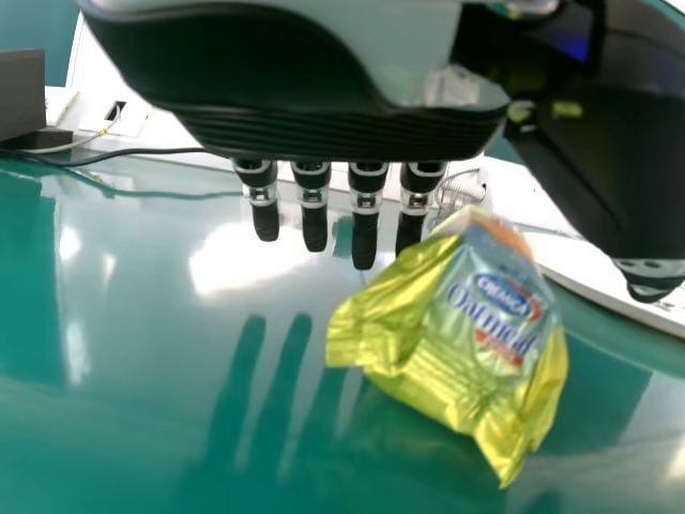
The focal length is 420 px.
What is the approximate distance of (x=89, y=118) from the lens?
576mm

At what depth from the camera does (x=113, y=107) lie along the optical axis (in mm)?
593

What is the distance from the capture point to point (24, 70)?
1.291 feet

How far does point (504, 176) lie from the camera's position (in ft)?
2.050

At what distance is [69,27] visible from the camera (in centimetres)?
59.6

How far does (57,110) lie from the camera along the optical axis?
1.878ft

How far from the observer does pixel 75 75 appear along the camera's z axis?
0.609m

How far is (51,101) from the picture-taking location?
1.927 ft
